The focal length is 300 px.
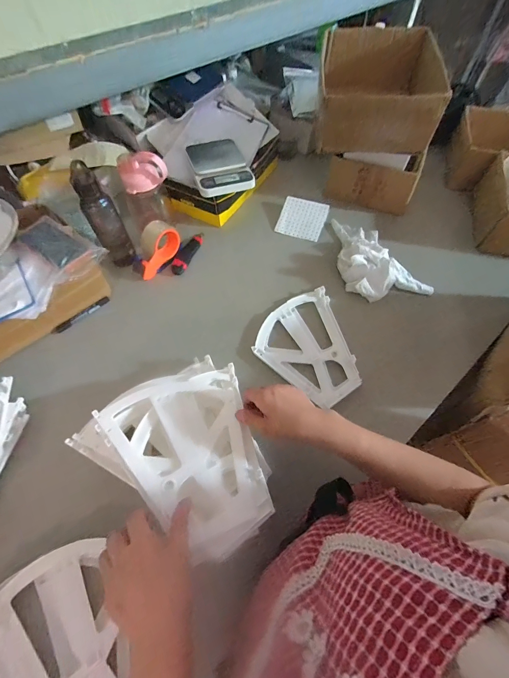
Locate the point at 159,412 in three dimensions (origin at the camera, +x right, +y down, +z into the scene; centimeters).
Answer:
(-15.5, 11.9, 48.6)

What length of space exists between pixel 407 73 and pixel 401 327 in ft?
2.197

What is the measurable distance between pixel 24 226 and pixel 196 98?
597 mm

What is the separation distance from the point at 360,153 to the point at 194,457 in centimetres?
85.3

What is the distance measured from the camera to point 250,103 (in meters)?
0.899

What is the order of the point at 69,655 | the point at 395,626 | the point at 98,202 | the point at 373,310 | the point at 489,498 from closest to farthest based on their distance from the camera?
the point at 395,626, the point at 489,498, the point at 69,655, the point at 98,202, the point at 373,310

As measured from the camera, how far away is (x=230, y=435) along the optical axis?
466mm

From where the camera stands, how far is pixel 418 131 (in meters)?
0.694

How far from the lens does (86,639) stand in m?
0.410

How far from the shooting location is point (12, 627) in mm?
424

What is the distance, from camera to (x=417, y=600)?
20.1 cm

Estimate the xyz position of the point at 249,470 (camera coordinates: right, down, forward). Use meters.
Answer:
(-0.008, 0.191, 0.434)

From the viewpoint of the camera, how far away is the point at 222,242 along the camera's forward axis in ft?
2.660

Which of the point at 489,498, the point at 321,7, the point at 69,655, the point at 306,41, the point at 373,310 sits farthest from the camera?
the point at 306,41

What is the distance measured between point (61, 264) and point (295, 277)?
20.45 inches

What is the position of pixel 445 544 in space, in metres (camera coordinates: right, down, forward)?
(0.151, 0.163, 0.236)

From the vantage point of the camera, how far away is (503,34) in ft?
5.166

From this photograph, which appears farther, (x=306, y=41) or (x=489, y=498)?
(x=306, y=41)

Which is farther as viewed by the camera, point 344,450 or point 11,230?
point 11,230

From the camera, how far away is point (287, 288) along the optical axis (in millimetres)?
754

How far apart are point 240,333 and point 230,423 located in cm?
25.6

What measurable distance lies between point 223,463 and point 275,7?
1.200m

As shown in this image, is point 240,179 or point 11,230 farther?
point 240,179
